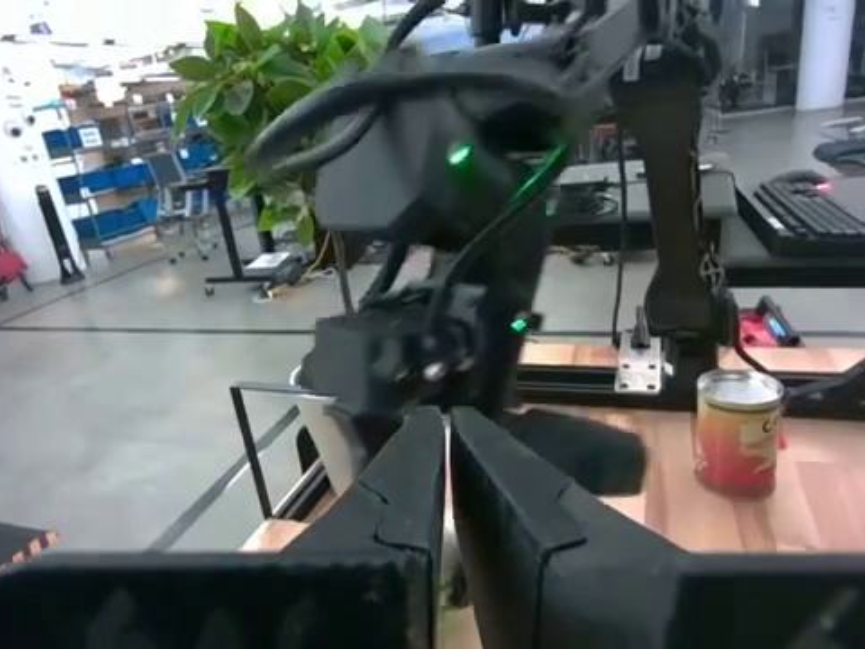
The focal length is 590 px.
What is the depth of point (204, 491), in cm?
222.5
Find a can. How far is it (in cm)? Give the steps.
Location: (737, 393)
Edge pixels: (732, 494), (742, 370)
Size in pixels = sqrt((742 - 732)^2 + (494 - 370)^2) = 124 px
Actual size: about 11.2 cm
Depth = focal length * actual size / size in pixels = 590 * 11.2 / 124 = 53.3 cm
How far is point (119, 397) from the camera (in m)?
3.168
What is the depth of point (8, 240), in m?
5.493
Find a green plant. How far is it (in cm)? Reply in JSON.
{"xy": [265, 65], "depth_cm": 42.0}
